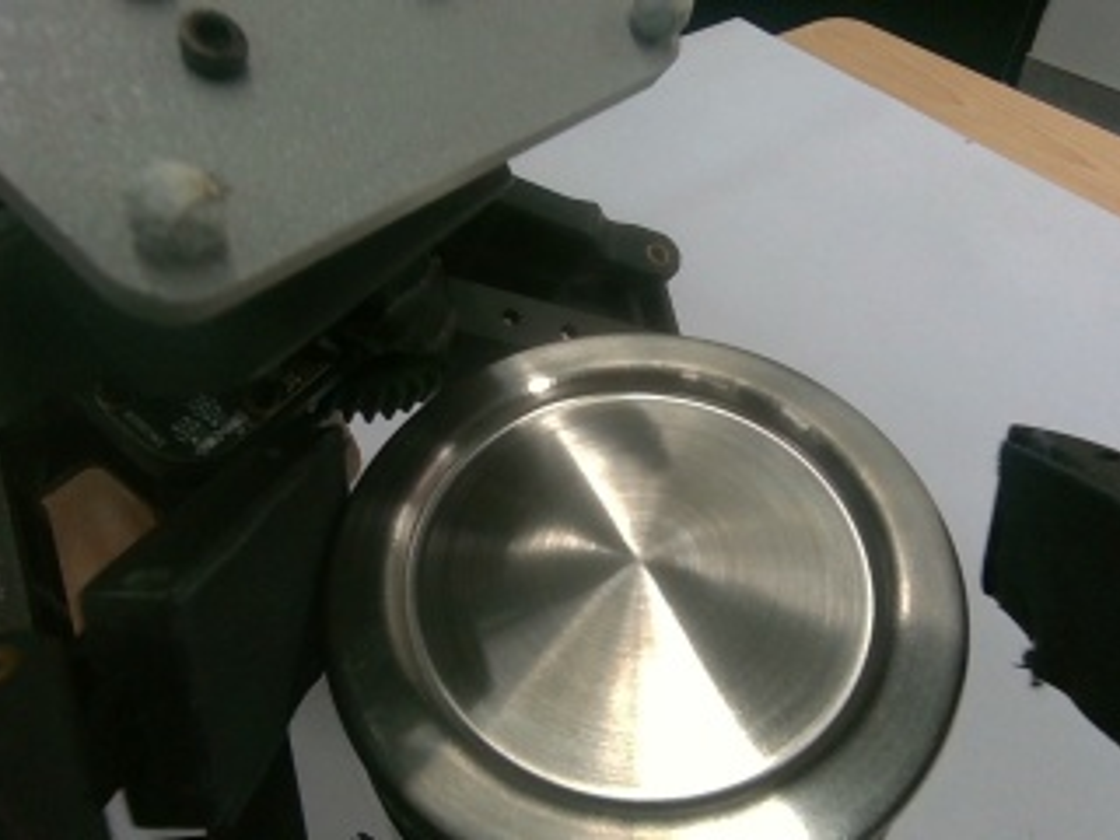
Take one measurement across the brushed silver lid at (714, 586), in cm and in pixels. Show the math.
Physical size ≈ 6.6 cm
Opposite edges: (329, 590), (956, 584)
Size in pixels = √((956 - 329)² + (590 - 584)²) = 627 px
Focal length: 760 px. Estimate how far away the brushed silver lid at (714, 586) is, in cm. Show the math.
Depth = focal length × physical size / size in pixels = 760 × 6.6 / 627 = 8.0 cm
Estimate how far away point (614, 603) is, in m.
0.077
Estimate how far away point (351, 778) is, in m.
0.214
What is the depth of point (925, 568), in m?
0.082
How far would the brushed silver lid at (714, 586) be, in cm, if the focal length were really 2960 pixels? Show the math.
Depth = focal length × physical size / size in pixels = 2960 × 6.6 / 627 = 31.2 cm
